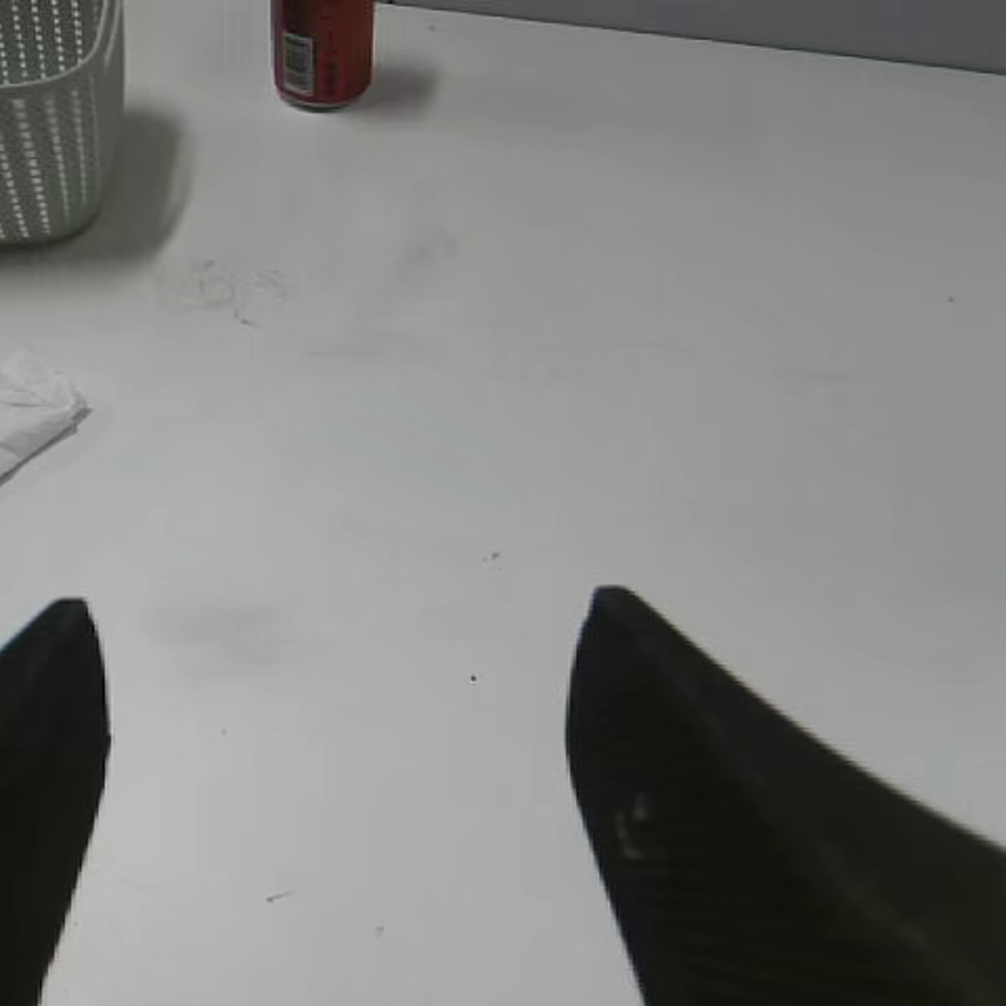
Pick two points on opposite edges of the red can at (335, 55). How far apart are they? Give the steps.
Actual size ~ 5.3 cm
Edges: (273, 55), (372, 55)
Apparent size = 372 - 273 = 99 px
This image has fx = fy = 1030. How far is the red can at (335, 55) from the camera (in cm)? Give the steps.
Distance = focal length * actual size / apparent size = 1030 * 5.3 / 99 = 55.1 cm
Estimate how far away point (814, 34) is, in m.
0.602
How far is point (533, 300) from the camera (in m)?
0.474
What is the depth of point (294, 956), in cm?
30.0
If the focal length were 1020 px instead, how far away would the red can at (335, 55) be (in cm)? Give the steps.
Distance = focal length * actual size / apparent size = 1020 * 5.3 / 99 = 54.6 cm
